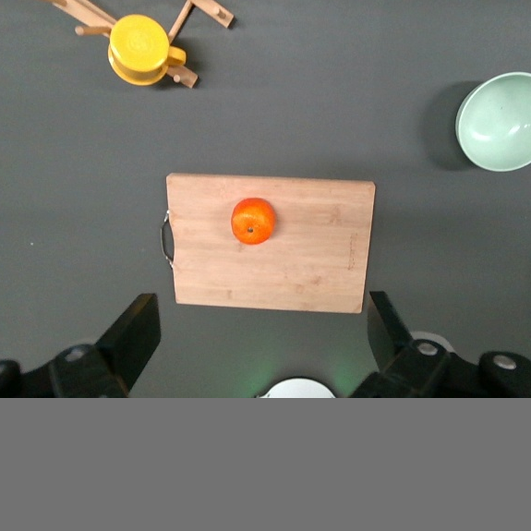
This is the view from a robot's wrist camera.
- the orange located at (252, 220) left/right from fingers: left by 0.041 m
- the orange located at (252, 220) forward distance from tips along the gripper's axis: 0.360 m
